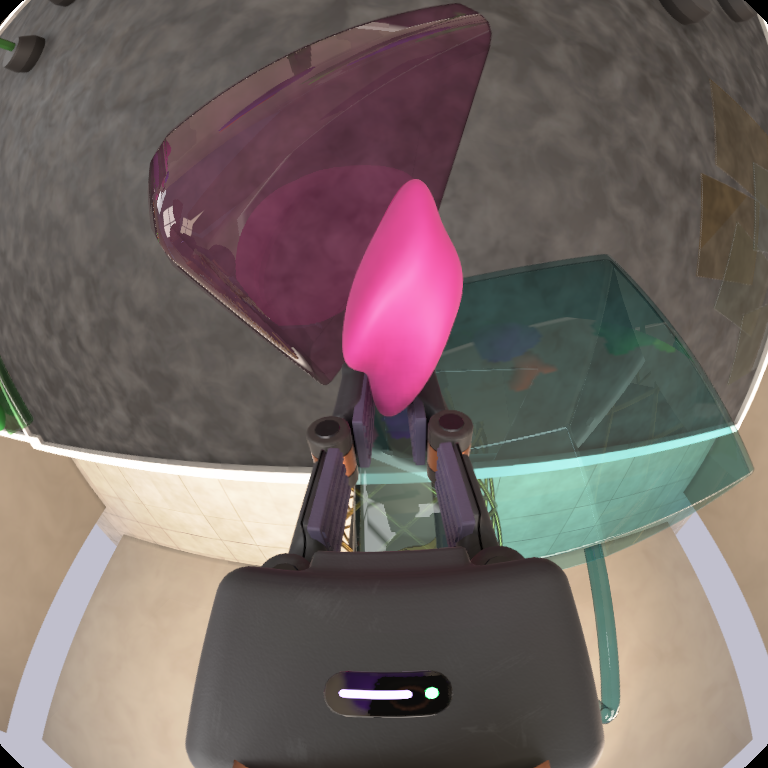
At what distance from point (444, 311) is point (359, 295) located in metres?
0.021

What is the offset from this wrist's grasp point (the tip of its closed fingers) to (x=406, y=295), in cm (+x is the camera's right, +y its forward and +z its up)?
(0.2, -6.7, 2.6)

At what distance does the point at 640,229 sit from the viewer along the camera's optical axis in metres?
0.256

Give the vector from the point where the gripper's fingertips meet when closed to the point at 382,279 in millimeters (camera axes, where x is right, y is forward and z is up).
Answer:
(-3, -67, 30)

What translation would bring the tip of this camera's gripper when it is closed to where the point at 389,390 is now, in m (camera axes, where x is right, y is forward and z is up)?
(-0.001, -0.039, 0.004)

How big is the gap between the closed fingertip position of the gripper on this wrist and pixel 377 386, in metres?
0.033

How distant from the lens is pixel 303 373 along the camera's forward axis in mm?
364

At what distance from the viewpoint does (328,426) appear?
10.3cm

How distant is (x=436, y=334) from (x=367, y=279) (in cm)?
2.2

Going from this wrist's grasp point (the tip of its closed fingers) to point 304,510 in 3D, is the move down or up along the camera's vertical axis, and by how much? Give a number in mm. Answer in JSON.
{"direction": "down", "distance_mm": 27}

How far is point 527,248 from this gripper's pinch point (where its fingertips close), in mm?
253

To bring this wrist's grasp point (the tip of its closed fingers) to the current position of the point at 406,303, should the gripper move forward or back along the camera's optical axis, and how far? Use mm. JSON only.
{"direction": "back", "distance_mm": 66}

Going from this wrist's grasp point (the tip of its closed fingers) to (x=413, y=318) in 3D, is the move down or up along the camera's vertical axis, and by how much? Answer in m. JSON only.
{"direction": "up", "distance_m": 0.021}

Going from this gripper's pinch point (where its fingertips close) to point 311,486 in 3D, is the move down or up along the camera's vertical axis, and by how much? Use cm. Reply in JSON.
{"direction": "down", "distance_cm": 2.3}

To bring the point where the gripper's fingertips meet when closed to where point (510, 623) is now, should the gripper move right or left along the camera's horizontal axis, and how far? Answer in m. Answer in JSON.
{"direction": "right", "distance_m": 0.018}

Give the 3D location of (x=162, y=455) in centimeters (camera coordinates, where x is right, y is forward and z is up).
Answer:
(-38.6, 45.0, -12.5)

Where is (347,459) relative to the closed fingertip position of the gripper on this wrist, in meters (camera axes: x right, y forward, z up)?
(-0.015, -0.032, -0.019)

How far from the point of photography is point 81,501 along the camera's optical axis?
1.623 m

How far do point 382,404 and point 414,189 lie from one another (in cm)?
6.9

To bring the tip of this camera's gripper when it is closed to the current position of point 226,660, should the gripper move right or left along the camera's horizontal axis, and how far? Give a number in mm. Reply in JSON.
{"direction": "left", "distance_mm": 29}
